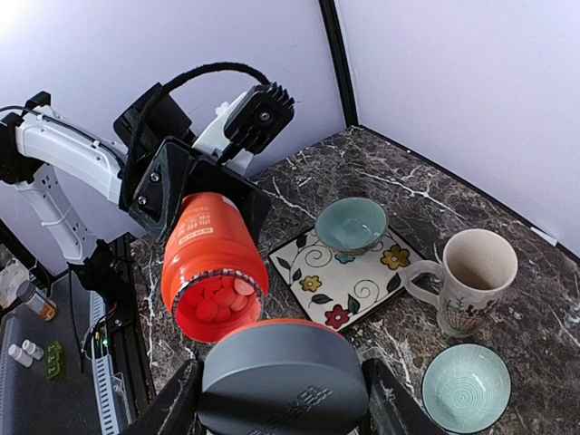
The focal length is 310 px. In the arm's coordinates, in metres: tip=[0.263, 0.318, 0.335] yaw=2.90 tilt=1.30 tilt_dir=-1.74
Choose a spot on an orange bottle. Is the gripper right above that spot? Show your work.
Orange bottle: pixel (212, 257)
Spot straight below the gripper: (282, 375)
Offset right in the image ≈ -0.026 m
Offset up in the image ≈ 0.046 m
Image right, in the arm's axes = (cos(yaw), sin(yaw)) = (cos(2.90), sin(2.90)) = (-0.971, 0.239)
Image up, in the arm's axes = (-sin(yaw), cos(yaw)) = (-0.239, -0.971)
Move = offset right × image right + offset up × image up = -0.026 × (-0.971, 0.239) + 0.046 × (-0.239, -0.971) = (0.014, -0.051) m
New position = tip + move = (0.263, 0.318) + (0.014, -0.051) = (0.277, 0.267) m
Distance to move = √(0.014² + (-0.051)²) = 0.053 m
Lined up (within 0.02 m)? 0.053 ≥ 0.02, so no
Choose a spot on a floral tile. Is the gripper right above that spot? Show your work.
Floral tile: pixel (337, 289)
Spot straight below the gripper: (282, 375)
Offset right in the image ≈ 0.012 m
Offset up in the image ≈ 0.247 m
Image right, in the arm's axes = (cos(yaw), sin(yaw)) = (cos(2.90), sin(2.90)) = (-0.971, 0.239)
Image up, in the arm's axes = (-sin(yaw), cos(yaw)) = (-0.239, -0.971)
Move = offset right × image right + offset up × image up = 0.012 × (-0.971, 0.239) + 0.247 × (-0.239, -0.971) = (-0.071, -0.237) m
New position = tip + move = (0.263, 0.318) + (-0.071, -0.237) = (0.192, 0.081) m
Distance to move = √((-0.071)² + (-0.237)²) = 0.247 m
Lined up (within 0.02 m)? 0.247 ≥ 0.02, so no
